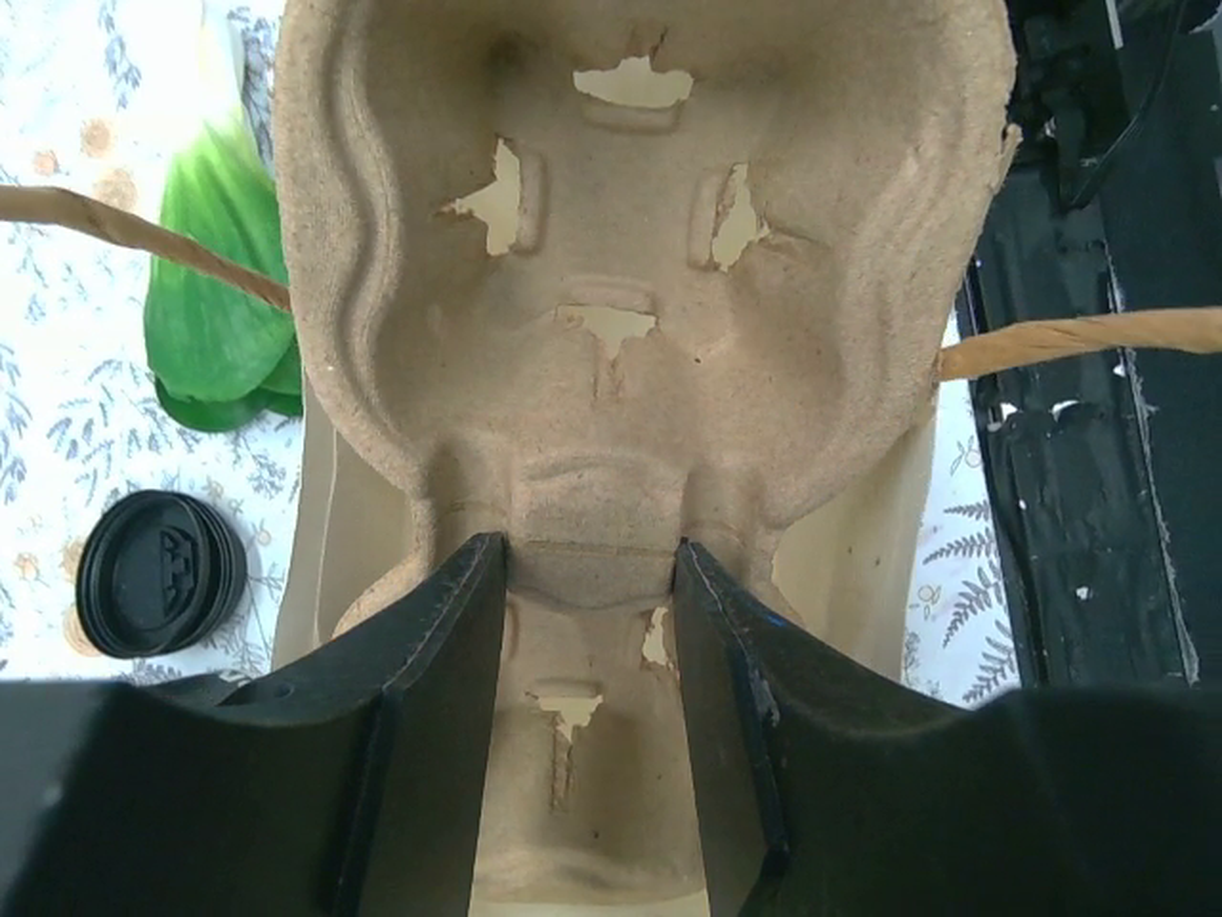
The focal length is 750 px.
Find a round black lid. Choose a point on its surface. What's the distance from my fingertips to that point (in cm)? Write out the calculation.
Where the fingertips would meet: pixel (589, 556), depth ≈ 14.9 cm
Round black lid: pixel (163, 562), depth ≈ 41.6 cm
Ahead = object depth − fingertip depth = 41.6 − 14.9 = 26.7 cm
Right of the fingertips ≈ -24.1 cm
Down from the fingertips ≈ 3.6 cm
Distance = √(ahead² + right² + down²) = √(26.7² + (-24.1)² + 3.6²) = 36.1 cm
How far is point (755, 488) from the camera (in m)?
0.14
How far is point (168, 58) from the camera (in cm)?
45.3
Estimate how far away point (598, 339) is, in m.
0.15
